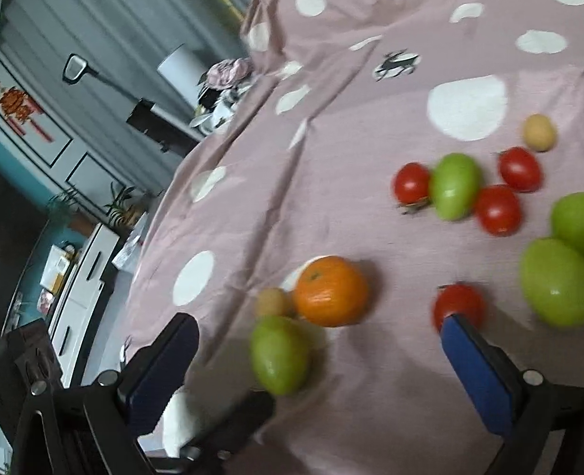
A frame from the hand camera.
| lens-to-small green fruit at 455,185 distance | 0.149 metres |
| the point at 408,20 z distance from camera | 0.401 metres |
| the red tomato at 459,305 camera depth | 0.114 metres |
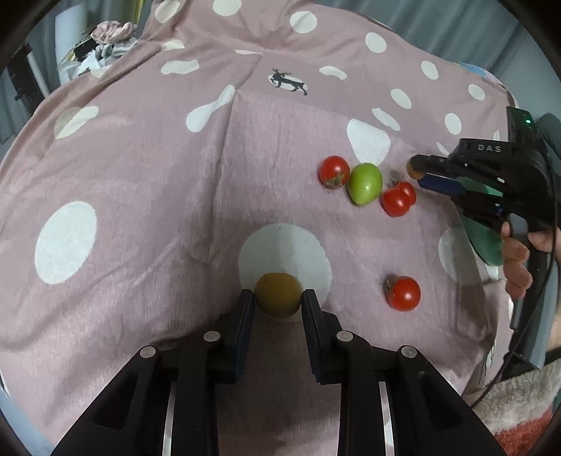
| lens-to-bed at 140,175 distance | 0.144 metres |
| the point at 379,174 z distance from camera | 0.180 metres |
| the point at 334,267 camera depth | 0.154 metres |
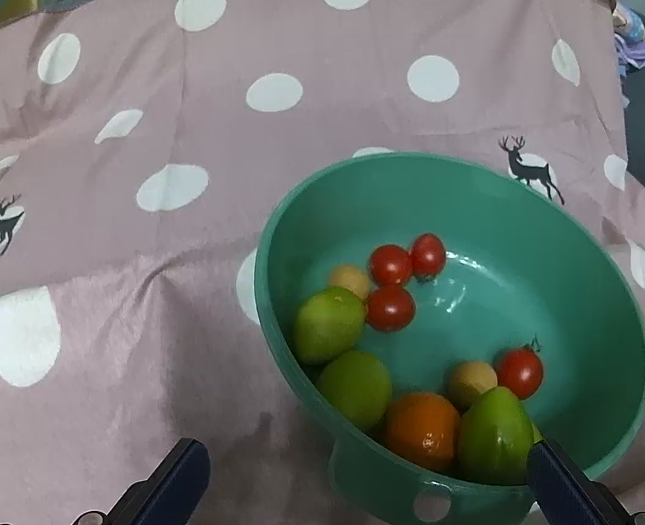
| lens-to-point at 257,518 distance | 0.140 metres |
| the pink polka-dot cloth at 140,293 z distance from camera | 0.202 metres |
| the point at 468,93 camera depth | 0.432 metres |
